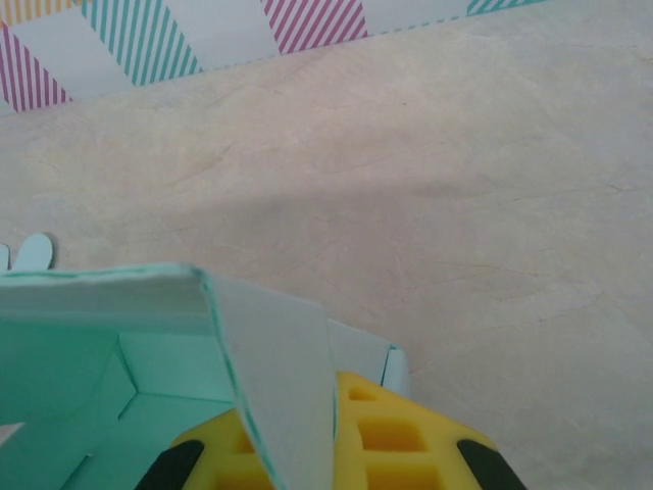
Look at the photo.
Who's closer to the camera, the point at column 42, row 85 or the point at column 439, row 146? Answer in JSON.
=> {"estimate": "point at column 439, row 146"}
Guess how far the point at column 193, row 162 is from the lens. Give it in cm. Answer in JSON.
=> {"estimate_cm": 32}
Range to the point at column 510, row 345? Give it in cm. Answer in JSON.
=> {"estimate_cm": 18}
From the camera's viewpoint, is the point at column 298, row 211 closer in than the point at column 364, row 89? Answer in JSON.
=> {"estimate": true}
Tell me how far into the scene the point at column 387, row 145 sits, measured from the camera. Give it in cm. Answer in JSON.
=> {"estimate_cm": 27}
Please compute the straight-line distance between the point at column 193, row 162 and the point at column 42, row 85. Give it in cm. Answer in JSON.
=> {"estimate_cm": 28}
